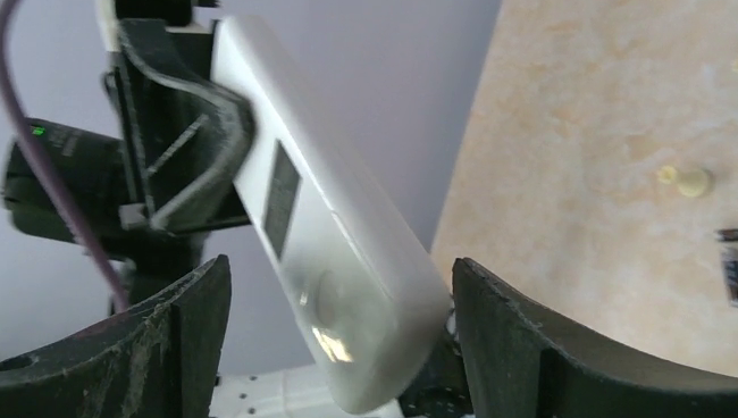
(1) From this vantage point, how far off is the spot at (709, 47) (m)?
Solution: 0.421 meters
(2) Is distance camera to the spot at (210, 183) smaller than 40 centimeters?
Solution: Yes
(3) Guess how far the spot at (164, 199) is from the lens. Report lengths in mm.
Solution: 202 millimeters
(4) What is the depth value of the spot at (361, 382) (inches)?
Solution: 4.7 inches
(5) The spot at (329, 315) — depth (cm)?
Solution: 12.6 centimeters
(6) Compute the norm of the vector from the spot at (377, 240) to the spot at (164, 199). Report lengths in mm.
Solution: 128 millimeters
